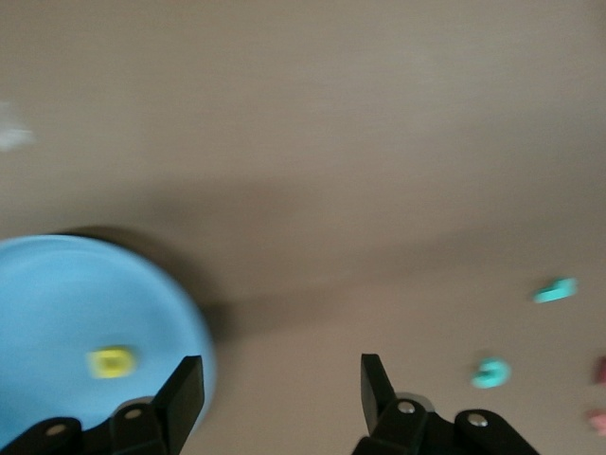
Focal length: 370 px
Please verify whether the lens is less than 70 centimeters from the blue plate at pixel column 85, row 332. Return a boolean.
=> True
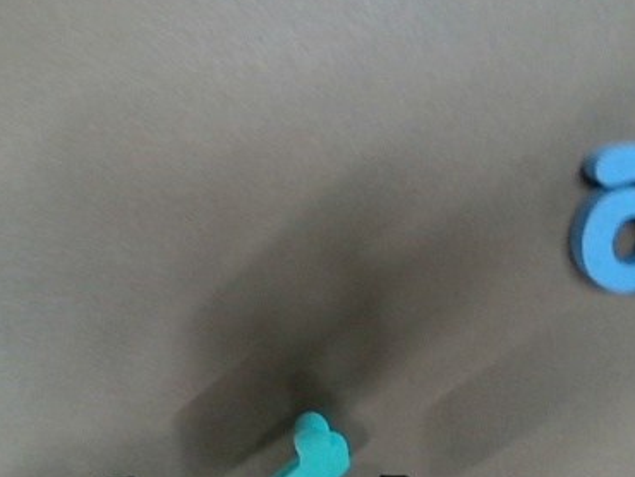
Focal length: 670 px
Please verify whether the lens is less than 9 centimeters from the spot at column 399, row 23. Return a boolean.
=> False
